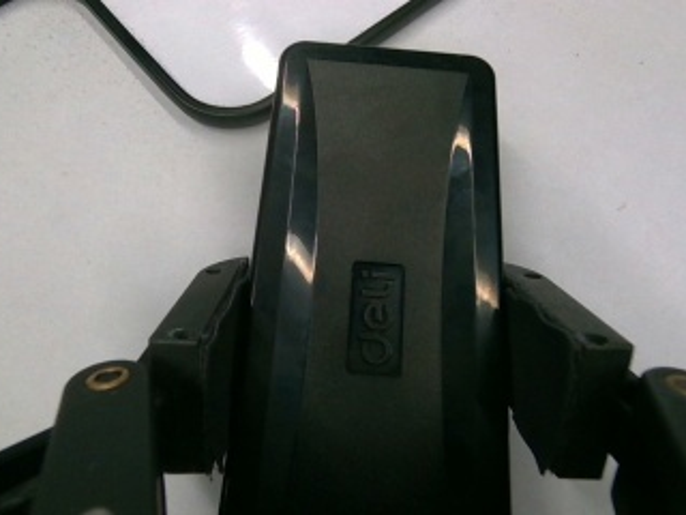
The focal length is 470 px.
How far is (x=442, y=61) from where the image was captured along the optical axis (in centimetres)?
9.2

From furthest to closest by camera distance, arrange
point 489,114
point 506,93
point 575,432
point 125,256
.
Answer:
1. point 506,93
2. point 125,256
3. point 489,114
4. point 575,432

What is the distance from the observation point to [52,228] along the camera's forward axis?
0.113m

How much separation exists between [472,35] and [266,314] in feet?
0.367

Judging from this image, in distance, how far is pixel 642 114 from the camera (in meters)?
0.136

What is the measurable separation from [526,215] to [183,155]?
92mm

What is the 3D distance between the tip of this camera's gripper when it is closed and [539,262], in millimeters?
47

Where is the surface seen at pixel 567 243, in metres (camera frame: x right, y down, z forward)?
(0.057, -0.004, 0.122)

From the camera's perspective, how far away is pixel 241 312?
0.079 metres

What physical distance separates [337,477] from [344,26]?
0.119 meters

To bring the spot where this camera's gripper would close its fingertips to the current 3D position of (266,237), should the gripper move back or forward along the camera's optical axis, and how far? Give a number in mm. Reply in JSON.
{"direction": "back", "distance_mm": 31}

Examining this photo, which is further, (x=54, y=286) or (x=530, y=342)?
(x=54, y=286)

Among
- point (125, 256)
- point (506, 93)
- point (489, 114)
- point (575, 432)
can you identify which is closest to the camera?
point (575, 432)

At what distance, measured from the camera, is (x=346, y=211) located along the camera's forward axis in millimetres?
83

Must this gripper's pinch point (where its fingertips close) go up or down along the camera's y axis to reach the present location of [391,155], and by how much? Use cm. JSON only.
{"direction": "up", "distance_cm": 2.5}

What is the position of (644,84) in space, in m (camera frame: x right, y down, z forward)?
(0.088, -0.050, 0.140)

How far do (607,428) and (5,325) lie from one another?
0.404 feet

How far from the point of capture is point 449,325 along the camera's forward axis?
78 mm

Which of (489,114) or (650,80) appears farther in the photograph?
(650,80)

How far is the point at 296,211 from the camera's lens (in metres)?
0.082

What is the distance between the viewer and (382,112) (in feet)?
0.291

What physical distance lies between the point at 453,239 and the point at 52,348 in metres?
0.093

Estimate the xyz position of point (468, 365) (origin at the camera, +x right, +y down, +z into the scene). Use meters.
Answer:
(0.020, 0.017, 0.076)

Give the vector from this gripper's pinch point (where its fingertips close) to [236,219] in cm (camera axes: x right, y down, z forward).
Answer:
(-3.0, -1.6, 0.5)

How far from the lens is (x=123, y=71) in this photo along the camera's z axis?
0.128 metres

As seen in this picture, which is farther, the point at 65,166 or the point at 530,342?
the point at 65,166

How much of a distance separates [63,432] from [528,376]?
0.210 ft
